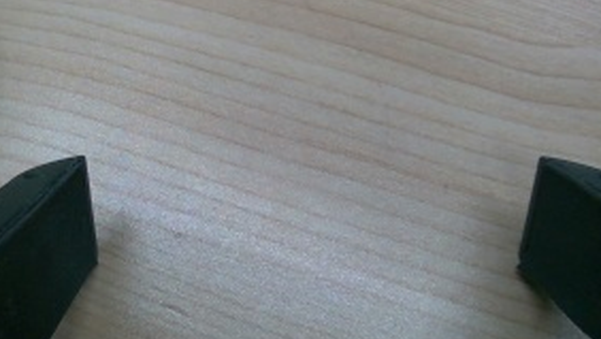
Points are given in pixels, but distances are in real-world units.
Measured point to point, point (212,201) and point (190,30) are 4.9 centimetres apart.
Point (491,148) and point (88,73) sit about 10.1 centimetres from each other.
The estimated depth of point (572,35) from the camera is 12.7 centimetres.
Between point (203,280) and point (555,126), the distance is 9.0 centimetres.
